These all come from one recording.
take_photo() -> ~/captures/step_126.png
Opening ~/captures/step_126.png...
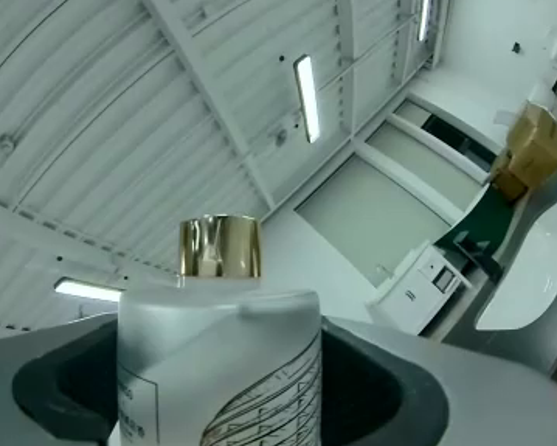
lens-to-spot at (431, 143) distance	397 centimetres
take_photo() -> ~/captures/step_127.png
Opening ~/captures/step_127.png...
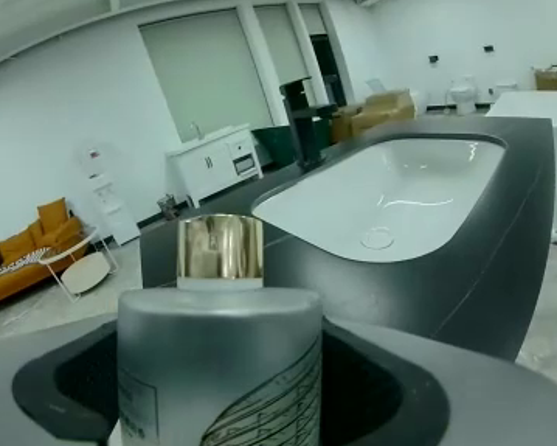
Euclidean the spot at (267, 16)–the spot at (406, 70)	309 centimetres
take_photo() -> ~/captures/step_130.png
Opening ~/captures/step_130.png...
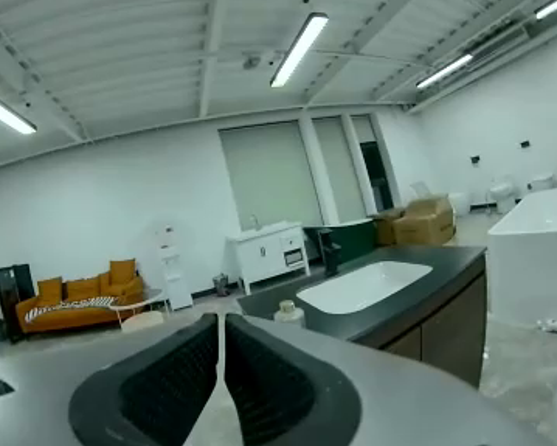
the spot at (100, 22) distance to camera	117 centimetres
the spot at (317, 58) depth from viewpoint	289 centimetres
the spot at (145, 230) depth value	314 centimetres
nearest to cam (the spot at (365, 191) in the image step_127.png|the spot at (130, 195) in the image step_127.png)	the spot at (365, 191) in the image step_127.png
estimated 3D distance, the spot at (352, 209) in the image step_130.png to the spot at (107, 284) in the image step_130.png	454 centimetres
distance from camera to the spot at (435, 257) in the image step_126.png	284 centimetres
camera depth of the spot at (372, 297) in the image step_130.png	93 centimetres
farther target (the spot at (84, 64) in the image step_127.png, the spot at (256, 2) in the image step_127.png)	the spot at (256, 2) in the image step_127.png
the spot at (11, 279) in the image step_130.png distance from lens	208 centimetres
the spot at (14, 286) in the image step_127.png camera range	152 centimetres
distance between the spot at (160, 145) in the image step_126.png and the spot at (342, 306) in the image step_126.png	308 centimetres
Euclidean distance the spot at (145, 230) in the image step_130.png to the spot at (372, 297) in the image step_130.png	324 centimetres
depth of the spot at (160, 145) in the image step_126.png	186 centimetres
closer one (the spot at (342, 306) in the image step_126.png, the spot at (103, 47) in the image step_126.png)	the spot at (103, 47) in the image step_126.png
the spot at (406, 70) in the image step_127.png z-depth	429 centimetres
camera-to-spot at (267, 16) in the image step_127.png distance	315 centimetres
